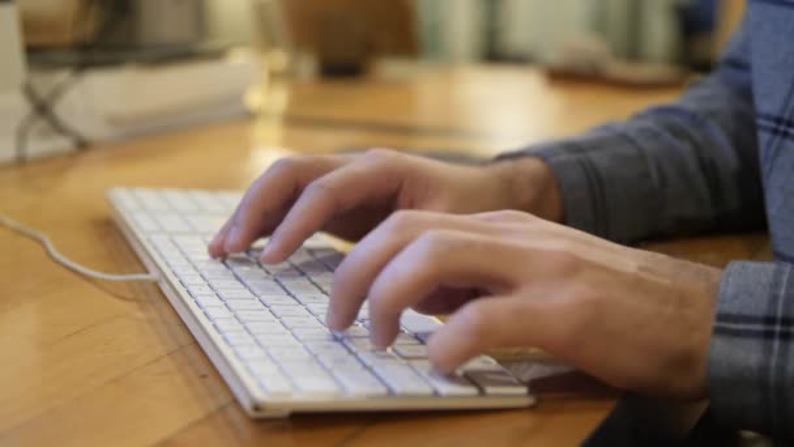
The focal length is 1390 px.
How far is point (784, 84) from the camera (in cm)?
91.4
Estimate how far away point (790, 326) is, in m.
0.687
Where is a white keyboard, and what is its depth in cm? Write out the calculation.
Position in the image: (291, 322)
Endpoints: (107, 196), (530, 404)
Size in the image = √((530 - 107)² + (404 - 196)²) = 471 px
Real size ≈ 24.4 cm
Depth = focal length × real size / size in the image = 1390 × 24.4 / 471 = 72.0 cm
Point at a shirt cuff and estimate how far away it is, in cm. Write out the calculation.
Position in the image: (754, 349)
Endpoints: (754, 430), (755, 263)
Size in the image = √((755 - 754)² + (430 - 263)²) = 167 px
Real size ≈ 8.2 cm
Depth = focal length × real size / size in the image = 1390 × 8.2 / 167 = 68.3 cm
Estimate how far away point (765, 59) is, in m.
0.935
